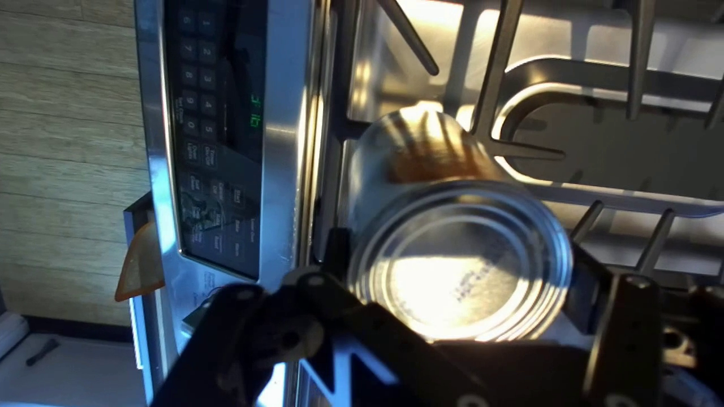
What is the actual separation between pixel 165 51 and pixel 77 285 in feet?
5.036

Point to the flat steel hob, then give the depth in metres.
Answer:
(440, 22), 0.315 metres

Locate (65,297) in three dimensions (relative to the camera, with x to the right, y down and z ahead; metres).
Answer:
(-1.093, 0.337, 1.518)

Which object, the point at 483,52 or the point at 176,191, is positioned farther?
the point at 176,191

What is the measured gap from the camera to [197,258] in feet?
1.228

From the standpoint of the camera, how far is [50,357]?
4.874 ft

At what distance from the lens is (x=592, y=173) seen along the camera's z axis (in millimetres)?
332

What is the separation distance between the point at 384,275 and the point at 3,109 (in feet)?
5.246

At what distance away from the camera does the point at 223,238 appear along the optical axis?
357 millimetres

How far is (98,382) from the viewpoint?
4.653ft

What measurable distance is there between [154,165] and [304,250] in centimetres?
14.9

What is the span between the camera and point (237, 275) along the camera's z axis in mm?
363

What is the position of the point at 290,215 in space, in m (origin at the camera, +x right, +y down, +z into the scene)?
(-0.058, 0.008, 0.320)

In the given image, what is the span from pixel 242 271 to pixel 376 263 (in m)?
0.258

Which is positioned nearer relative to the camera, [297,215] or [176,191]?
[297,215]

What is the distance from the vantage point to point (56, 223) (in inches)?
55.14

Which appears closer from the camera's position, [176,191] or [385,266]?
[385,266]

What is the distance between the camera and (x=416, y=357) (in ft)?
0.271
